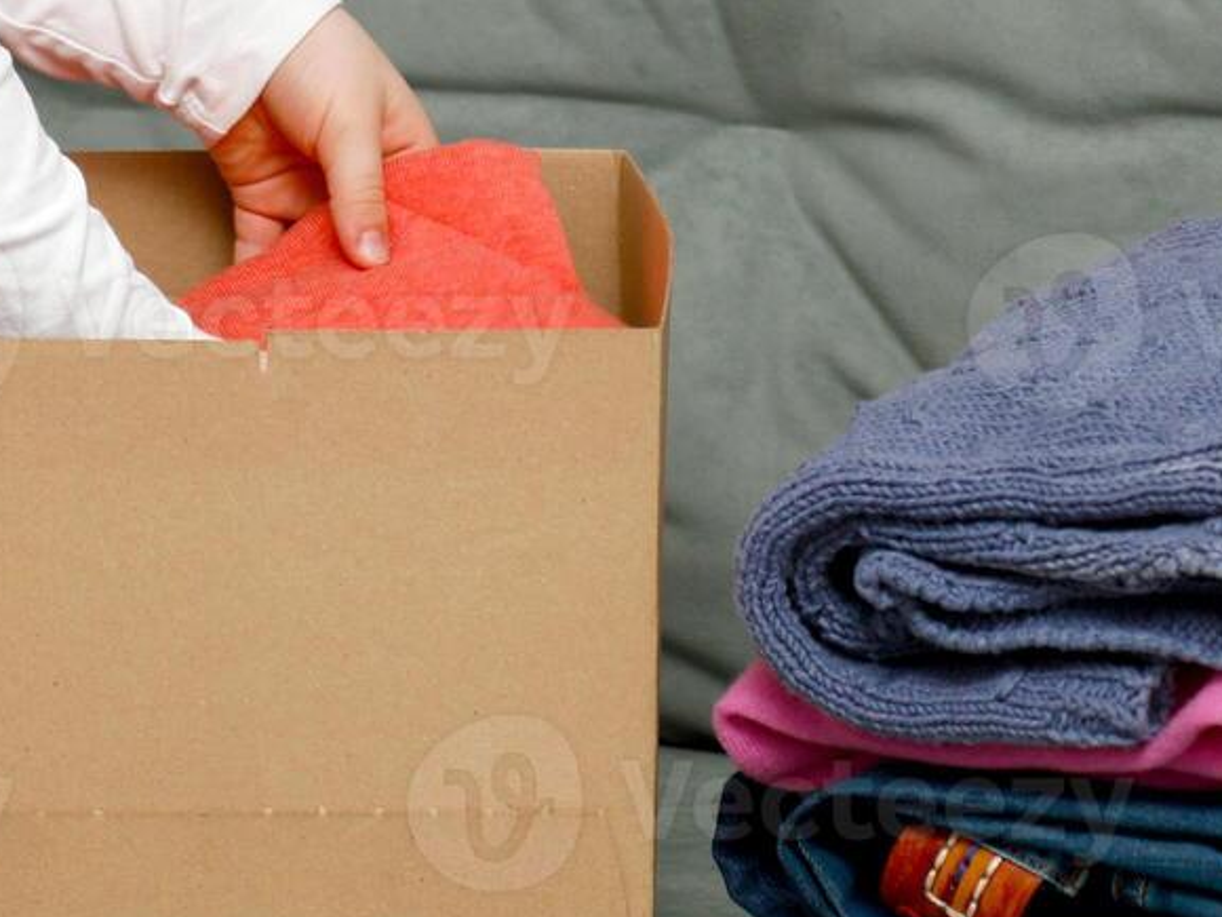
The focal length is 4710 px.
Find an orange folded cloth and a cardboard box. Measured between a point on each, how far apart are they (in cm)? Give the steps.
Orange folded cloth: pixel (430, 266), depth ≈ 158.9 cm
Cardboard box: pixel (266, 728), depth ≈ 149.0 cm
Offset in the image plane ≈ 15.6 cm
Depth offset = 158.9 - 149.0 = 9.9 cm
Total distance = sqrt(offset in the image plane^2 + depth offset^2) = sqrt(15.6^2 + 9.9^2) = 18.5 cm
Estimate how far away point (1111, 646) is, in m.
1.418
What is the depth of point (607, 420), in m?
1.469
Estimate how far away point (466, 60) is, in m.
1.980
